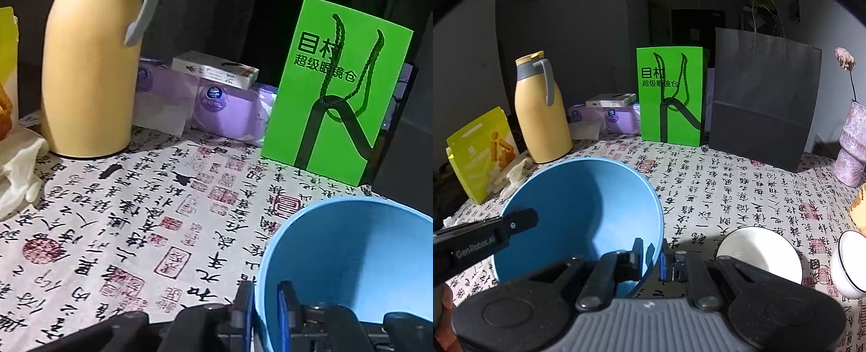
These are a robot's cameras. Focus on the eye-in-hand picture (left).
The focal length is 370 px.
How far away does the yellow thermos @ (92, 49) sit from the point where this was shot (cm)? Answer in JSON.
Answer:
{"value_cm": 42.9}
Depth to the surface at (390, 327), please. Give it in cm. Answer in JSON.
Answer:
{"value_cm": 8.5}
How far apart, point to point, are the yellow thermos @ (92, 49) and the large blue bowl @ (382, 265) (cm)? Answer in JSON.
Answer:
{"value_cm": 40.5}
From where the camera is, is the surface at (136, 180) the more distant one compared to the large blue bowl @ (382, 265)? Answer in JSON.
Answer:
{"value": true}
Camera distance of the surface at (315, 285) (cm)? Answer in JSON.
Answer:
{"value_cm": 19.9}
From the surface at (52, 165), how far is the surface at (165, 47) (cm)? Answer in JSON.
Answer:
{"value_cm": 252.3}
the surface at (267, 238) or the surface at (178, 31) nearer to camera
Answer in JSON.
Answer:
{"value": "surface at (267, 238)"}
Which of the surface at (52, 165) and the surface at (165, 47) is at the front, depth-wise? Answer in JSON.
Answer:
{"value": "surface at (52, 165)"}
